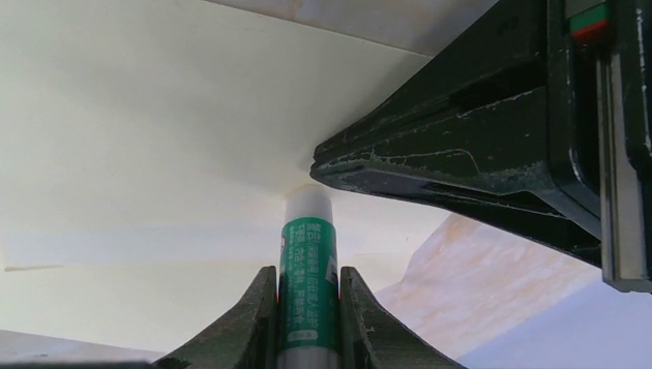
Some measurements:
Guess how far pixel (588, 365) is from the lens. (Unit: centimetres) Round it.
Answer: 41 centimetres
Find the real distance, not the image one, between pixel (567, 69) and pixel (514, 164). (Unit: centimetres) Round it.
Answer: 2 centimetres
Estimate the camera's range to pixel (567, 69). (Unit: centimetres) Round it.
Answer: 9 centimetres
Which is the far one, pixel (107, 257) or pixel (514, 164)?
Answer: pixel (107, 257)
What's the distance between pixel (101, 243) and pixel (313, 368), in centimetres? Round it.
Answer: 9 centimetres
Is pixel (313, 368) nearer the camera than pixel (101, 243), or is it the reverse?
Answer: pixel (313, 368)
Tell me the distance from the viewpoint to pixel (326, 250). (Unit: centimetres) Round it.
Answer: 14 centimetres
Next, the distance between pixel (326, 250) and pixel (107, 257). (Unit: centimetres) Round it.
Answer: 9 centimetres
